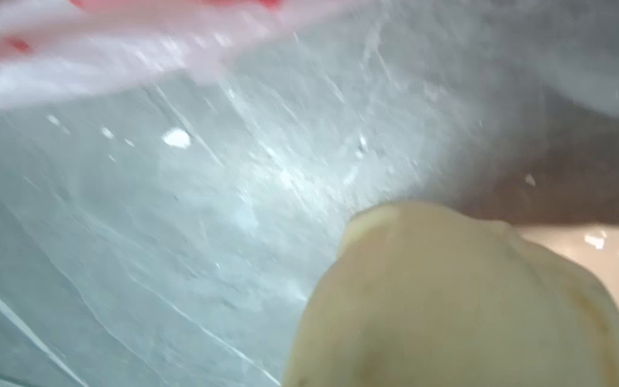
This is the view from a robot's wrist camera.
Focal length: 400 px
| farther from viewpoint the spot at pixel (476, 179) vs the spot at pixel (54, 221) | The spot at pixel (54, 221). |
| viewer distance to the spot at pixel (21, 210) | 28 centimeters. |
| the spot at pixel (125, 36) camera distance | 12 centimeters. |
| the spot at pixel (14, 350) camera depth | 32 centimeters. |
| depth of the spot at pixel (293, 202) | 22 centimeters. |
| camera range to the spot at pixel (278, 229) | 23 centimeters. |
